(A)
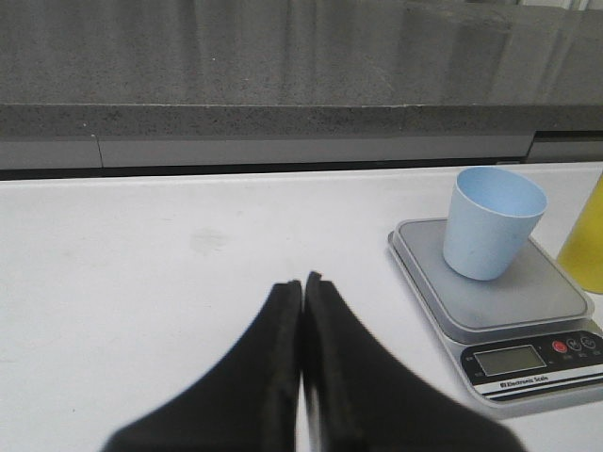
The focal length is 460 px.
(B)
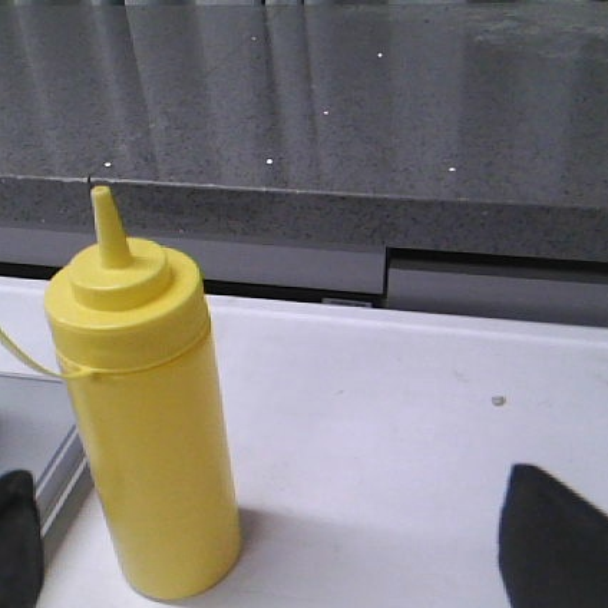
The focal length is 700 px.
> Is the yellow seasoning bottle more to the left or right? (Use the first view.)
Right.
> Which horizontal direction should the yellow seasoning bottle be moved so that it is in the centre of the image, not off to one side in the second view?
Right.
